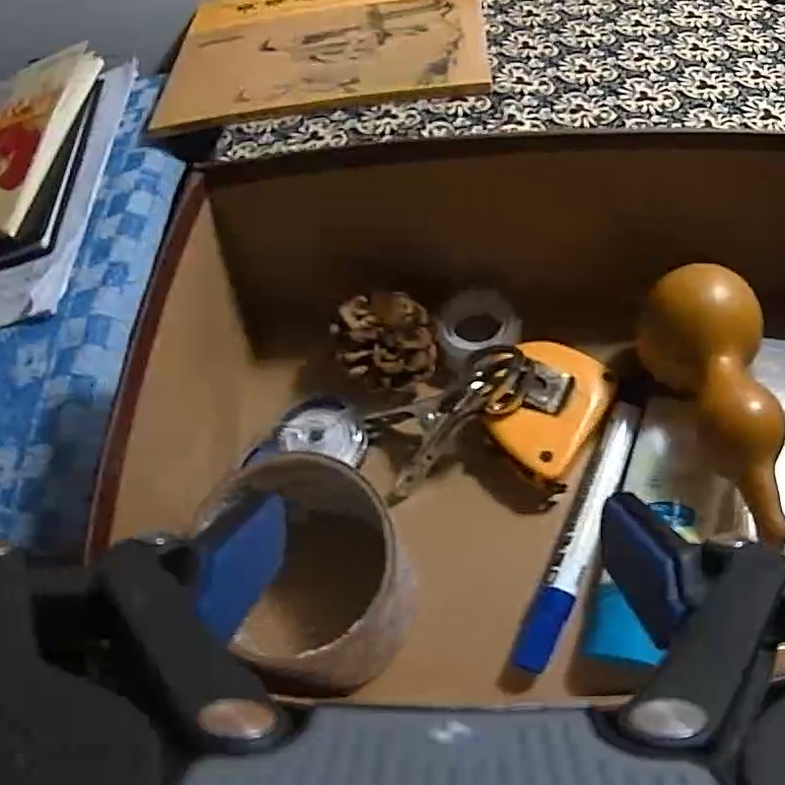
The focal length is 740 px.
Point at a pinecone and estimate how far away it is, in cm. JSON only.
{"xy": [387, 340], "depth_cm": 32.2}
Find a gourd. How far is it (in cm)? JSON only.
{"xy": [720, 362], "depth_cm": 28.7}
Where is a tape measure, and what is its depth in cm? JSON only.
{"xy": [552, 411], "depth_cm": 31.4}
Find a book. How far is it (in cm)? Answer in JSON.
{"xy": [335, 51], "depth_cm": 51.7}
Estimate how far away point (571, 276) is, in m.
0.35
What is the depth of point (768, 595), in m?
0.08
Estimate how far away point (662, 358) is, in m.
0.30
